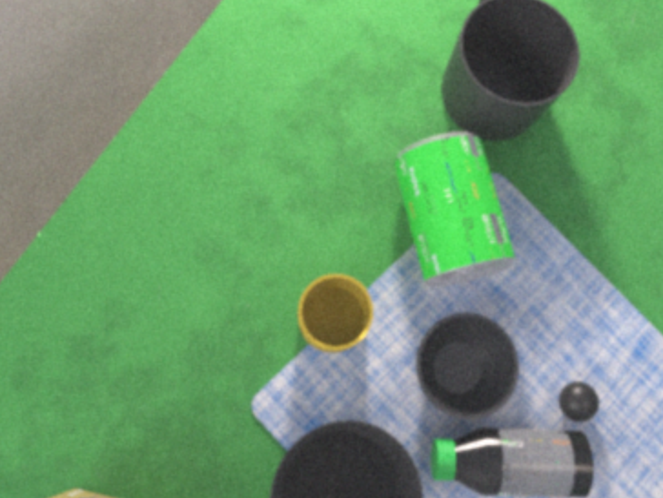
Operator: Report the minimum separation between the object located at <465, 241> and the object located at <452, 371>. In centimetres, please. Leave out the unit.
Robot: 2.5
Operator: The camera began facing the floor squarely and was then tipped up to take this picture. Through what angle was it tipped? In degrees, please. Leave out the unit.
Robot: 12
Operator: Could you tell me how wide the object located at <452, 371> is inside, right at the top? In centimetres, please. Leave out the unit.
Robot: 7.4
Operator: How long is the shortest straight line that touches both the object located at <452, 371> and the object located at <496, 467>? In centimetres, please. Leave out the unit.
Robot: 0.8
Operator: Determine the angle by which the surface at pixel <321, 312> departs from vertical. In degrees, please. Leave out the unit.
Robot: 90
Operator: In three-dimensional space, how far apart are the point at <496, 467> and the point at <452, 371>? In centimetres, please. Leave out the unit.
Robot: 8.6
